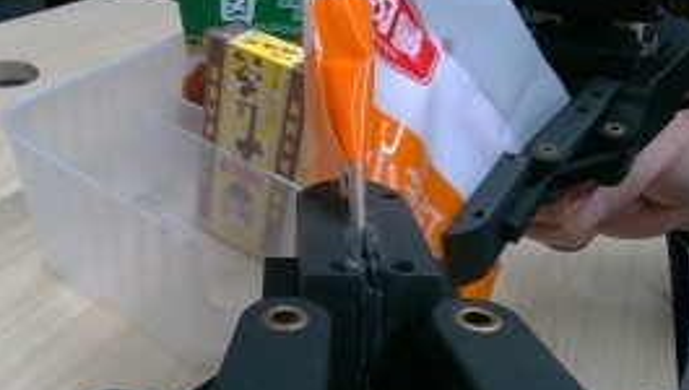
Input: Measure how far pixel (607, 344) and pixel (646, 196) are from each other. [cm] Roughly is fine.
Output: Measured in 3D, the distance from pixel (607, 344) to pixel (646, 196) is 13 cm.
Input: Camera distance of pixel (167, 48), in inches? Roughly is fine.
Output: Pixel (167, 48) lies at roughly 13 in from the camera.
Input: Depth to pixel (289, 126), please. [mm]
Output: The estimated depth of pixel (289, 126) from the camera is 276 mm.
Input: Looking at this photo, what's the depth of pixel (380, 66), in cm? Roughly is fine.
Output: Looking through the camera, pixel (380, 66) is about 13 cm away.
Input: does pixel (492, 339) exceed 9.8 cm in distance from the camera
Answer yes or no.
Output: no
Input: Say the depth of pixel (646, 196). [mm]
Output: Pixel (646, 196) appears at a camera distance of 256 mm.
